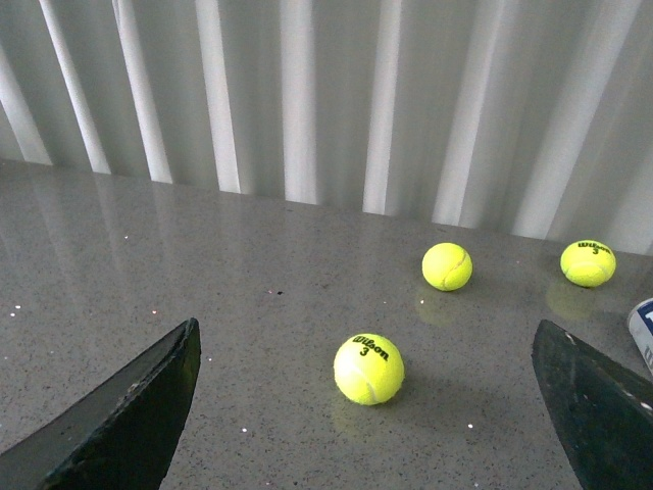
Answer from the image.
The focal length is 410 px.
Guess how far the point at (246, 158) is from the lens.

76.8 cm

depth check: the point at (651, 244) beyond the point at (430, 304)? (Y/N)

Y

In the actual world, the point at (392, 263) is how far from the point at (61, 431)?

57.9 cm

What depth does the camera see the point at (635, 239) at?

67.1 cm

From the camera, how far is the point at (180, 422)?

8.9 cm

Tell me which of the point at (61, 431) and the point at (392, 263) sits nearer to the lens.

the point at (61, 431)

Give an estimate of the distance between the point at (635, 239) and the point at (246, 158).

68.9 cm

